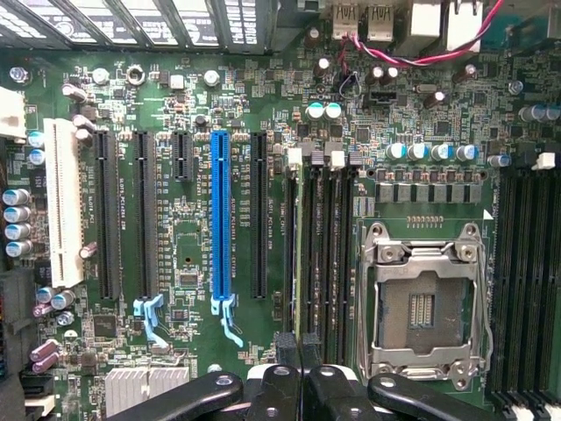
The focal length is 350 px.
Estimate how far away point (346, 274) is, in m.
0.20
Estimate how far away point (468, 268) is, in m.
0.20
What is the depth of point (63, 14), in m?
0.15
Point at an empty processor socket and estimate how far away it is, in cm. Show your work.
Location: (423, 307)
Edges: (357, 305), (485, 306)
Size in the image = √((485 - 357)² + (306 - 305)²) = 128 px
Actual size ≈ 7.8 cm
Distance = focal length · actual size / size in the image = 350 · 7.8 / 128 = 21.3 cm
